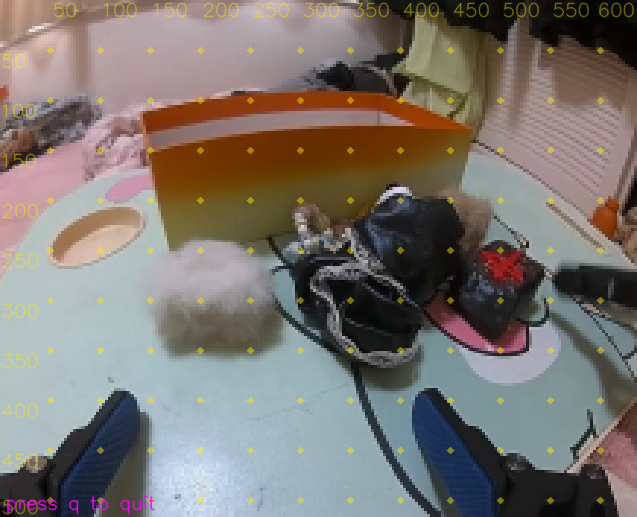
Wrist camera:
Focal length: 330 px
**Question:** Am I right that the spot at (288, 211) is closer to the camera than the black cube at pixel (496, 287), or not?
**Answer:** No

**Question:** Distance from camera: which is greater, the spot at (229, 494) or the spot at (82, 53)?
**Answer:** The farther one is the spot at (82, 53).

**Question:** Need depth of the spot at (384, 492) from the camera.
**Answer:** That's 8.6 centimetres.

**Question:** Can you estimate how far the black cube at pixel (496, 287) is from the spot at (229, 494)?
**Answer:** approx 14.0 centimetres

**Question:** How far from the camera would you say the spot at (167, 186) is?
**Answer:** 15.8 centimetres from the camera.

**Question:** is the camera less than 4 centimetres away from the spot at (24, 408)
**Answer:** No

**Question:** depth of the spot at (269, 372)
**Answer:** Roughly 12.3 centimetres from the viewpoint.

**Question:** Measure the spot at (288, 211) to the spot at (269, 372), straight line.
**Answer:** About 10.7 centimetres.

